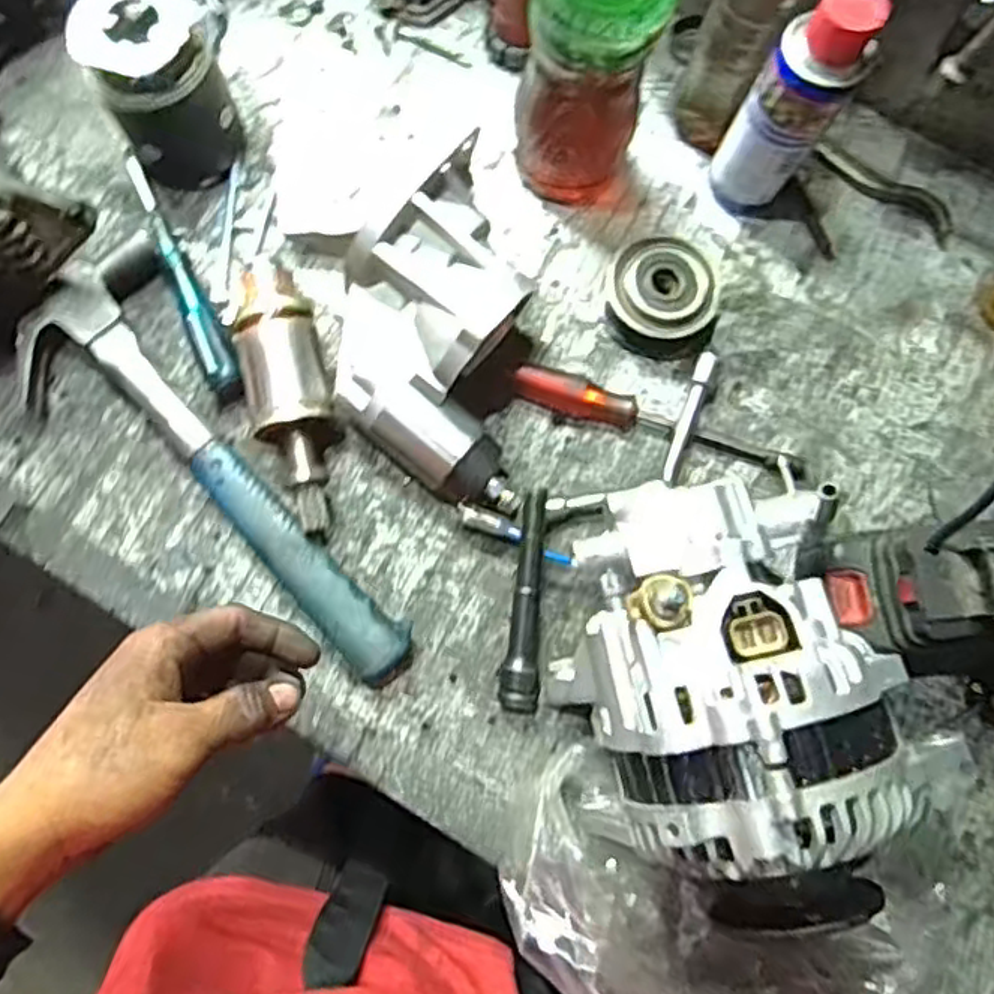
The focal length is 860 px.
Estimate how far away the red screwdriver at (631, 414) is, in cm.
55.6
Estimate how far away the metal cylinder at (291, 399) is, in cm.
54.5
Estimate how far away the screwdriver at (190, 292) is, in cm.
58.1
